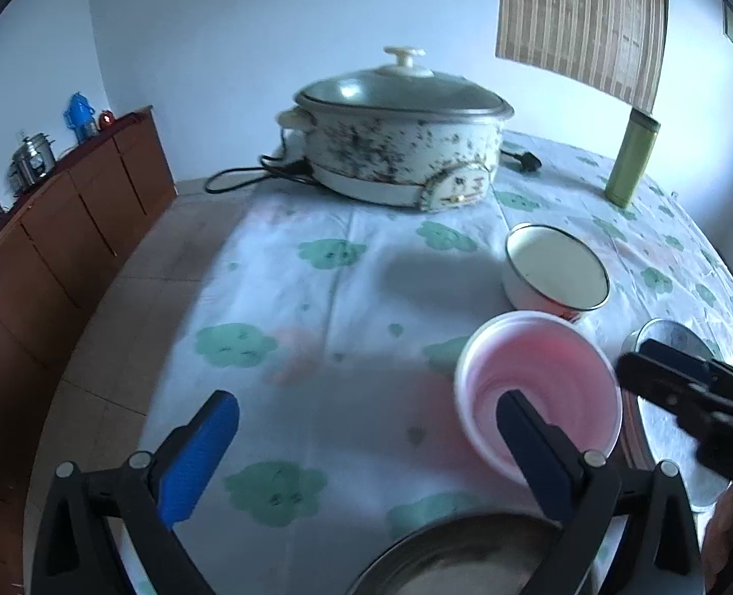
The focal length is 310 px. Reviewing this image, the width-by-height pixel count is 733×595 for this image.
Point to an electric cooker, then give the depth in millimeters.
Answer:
(401,145), 282 millimeters

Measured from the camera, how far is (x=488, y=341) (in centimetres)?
18.3

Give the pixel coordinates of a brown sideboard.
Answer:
(64,241)

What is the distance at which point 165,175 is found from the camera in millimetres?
1816

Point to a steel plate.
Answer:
(452, 568)

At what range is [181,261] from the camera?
59.59 inches

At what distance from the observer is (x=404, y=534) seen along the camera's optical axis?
0.145 meters

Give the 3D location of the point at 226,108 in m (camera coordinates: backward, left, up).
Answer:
(-1.548, 0.869, 1.184)

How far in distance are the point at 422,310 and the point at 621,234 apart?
13.92 inches

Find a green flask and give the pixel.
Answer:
(630,160)

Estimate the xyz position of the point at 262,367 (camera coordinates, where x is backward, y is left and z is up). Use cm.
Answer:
(-22.0, 7.7, -5.2)

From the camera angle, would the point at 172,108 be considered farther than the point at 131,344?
Yes

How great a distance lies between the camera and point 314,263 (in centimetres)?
29.4

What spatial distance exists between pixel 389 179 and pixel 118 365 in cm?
147.6

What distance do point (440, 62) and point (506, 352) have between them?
1.715 meters

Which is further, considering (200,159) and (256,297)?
(200,159)

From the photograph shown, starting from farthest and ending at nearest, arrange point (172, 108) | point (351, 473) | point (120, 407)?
point (172, 108), point (120, 407), point (351, 473)

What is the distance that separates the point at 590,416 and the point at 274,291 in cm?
26.9

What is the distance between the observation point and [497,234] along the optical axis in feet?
1.066

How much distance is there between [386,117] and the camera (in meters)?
0.262

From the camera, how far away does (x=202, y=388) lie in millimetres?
206

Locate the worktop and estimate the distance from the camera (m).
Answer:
(299, 313), 0.255 m
